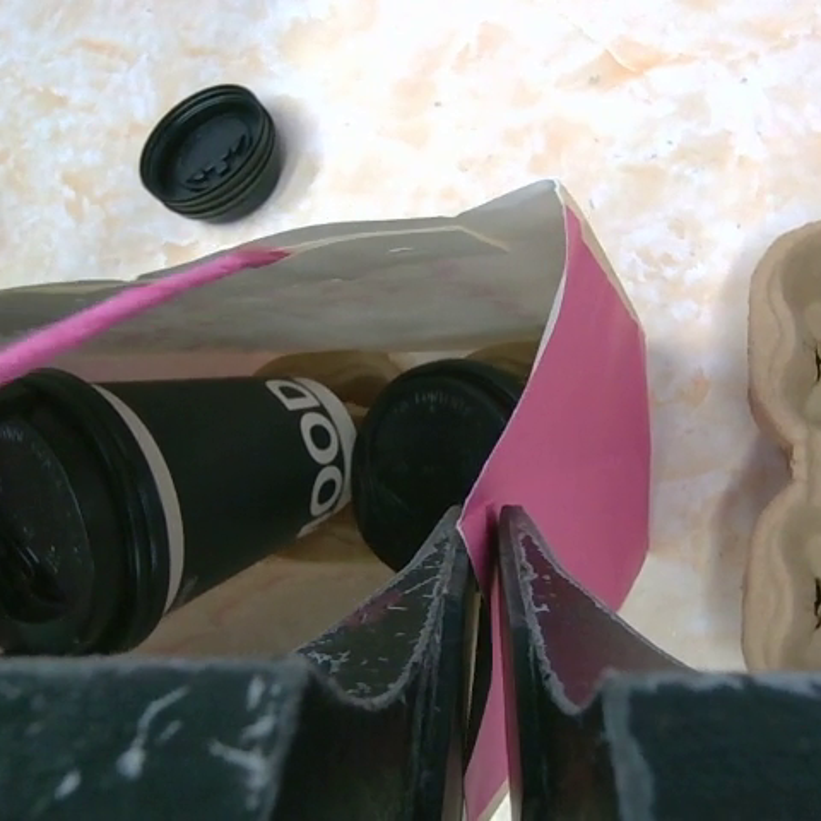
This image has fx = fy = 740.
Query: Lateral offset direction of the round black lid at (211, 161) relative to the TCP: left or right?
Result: left
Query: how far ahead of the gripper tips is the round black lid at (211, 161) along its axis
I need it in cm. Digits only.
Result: 36.4
